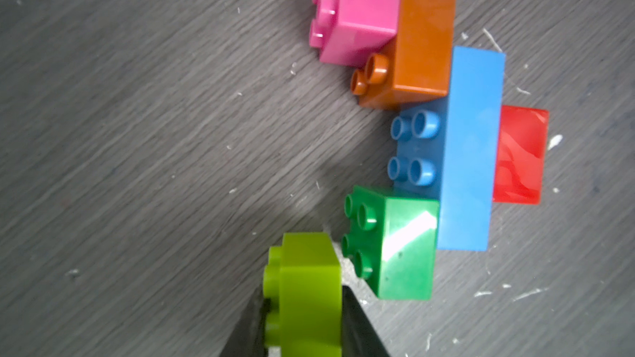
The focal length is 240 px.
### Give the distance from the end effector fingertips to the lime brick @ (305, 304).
approx 2.4 centimeters

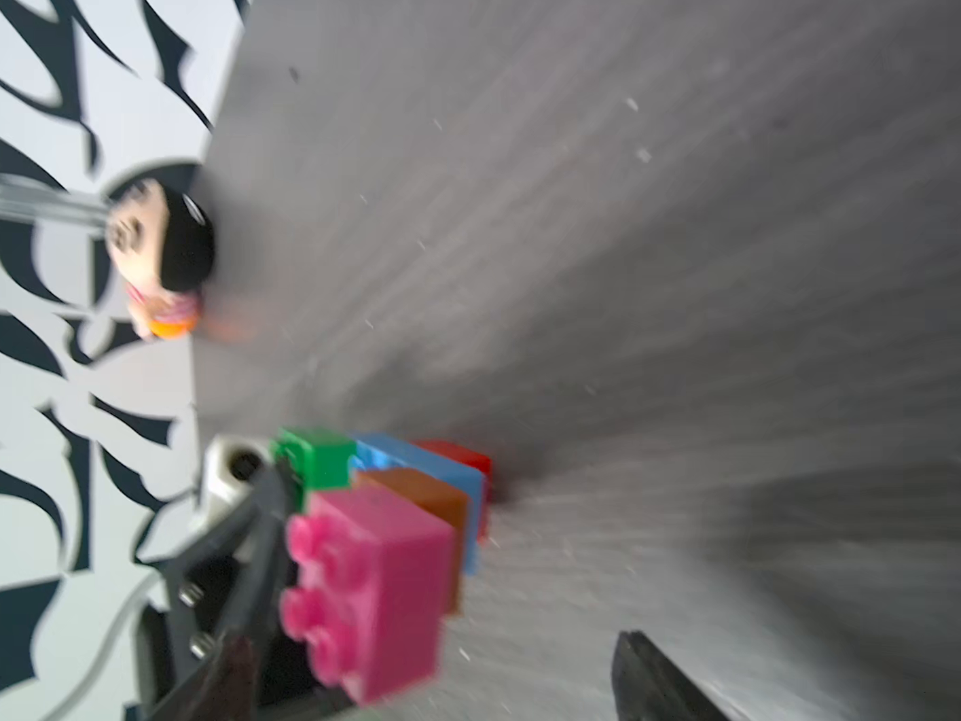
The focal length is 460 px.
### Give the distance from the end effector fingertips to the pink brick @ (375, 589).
approx 2.2 centimeters

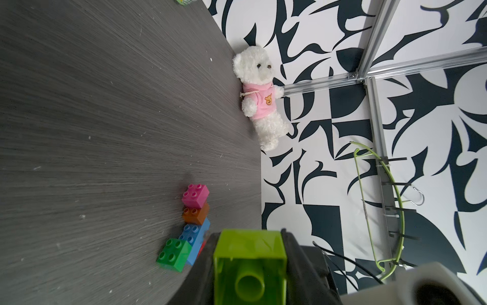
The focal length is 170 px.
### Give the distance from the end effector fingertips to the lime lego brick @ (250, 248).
approx 2.0 centimeters

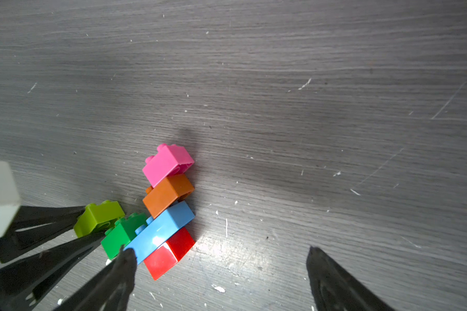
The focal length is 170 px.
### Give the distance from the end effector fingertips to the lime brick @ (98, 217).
approx 14.6 centimeters

